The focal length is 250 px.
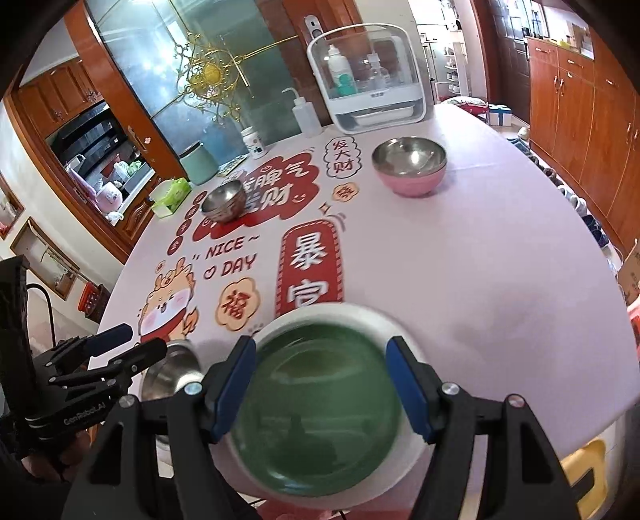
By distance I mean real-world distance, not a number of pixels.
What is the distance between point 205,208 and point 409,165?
42.0cm

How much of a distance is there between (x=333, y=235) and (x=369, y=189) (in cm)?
12.0

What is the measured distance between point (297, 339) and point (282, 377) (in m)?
0.043

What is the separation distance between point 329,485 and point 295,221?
38.8 cm

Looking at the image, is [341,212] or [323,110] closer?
[341,212]

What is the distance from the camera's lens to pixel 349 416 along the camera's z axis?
0.626ft

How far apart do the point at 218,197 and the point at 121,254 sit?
1.228 metres

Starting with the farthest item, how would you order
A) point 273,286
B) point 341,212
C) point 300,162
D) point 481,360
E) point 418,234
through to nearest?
point 300,162, point 341,212, point 273,286, point 418,234, point 481,360

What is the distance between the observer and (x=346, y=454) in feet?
0.553

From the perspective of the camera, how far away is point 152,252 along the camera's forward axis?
23.04 inches

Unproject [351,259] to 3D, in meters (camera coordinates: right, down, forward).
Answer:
(0.042, -0.022, 0.331)

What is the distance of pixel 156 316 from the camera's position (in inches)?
16.17

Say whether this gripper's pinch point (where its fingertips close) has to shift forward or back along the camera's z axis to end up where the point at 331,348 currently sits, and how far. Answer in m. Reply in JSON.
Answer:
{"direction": "forward", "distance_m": 0.105}

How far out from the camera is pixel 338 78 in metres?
0.457

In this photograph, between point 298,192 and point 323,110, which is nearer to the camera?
point 298,192

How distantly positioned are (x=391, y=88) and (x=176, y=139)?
767mm

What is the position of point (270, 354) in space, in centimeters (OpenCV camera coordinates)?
(-5.4, 8.4, 24.8)

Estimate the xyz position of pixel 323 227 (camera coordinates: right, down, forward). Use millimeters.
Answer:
(3, -79, 389)

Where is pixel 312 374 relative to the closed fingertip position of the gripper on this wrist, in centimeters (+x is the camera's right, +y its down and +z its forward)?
(-0.9, 6.0, 9.7)

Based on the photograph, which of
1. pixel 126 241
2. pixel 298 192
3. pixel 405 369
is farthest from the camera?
pixel 126 241

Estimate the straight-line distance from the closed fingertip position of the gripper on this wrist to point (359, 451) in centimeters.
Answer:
12.3

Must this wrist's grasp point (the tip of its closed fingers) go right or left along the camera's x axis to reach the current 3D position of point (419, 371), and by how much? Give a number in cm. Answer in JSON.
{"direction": "right", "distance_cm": 3.8}

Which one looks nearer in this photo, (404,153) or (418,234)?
(418,234)

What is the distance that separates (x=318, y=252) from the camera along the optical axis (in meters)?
0.359

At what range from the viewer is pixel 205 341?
333 mm

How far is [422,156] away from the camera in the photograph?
1.120 feet

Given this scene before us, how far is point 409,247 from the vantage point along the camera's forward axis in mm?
312
